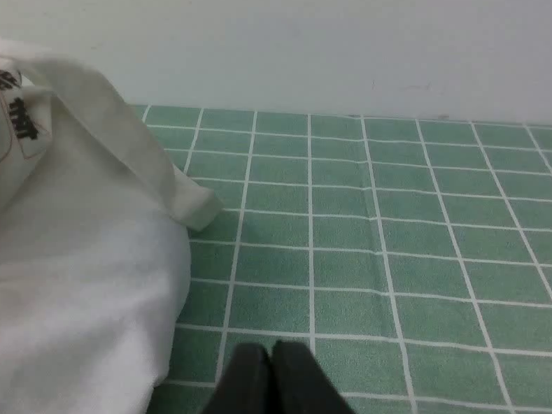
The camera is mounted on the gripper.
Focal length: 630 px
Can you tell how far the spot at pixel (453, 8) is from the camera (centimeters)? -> Its depth is about 53.9cm.
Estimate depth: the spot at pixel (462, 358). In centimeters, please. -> Roughly 36.7cm from the viewpoint.
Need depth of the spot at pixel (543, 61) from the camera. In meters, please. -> Close to 0.574m.
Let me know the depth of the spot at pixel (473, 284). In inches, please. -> I'd say 16.6in.
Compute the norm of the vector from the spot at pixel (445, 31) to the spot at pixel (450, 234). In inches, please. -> approx 7.6in
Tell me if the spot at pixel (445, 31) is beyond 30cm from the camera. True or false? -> true
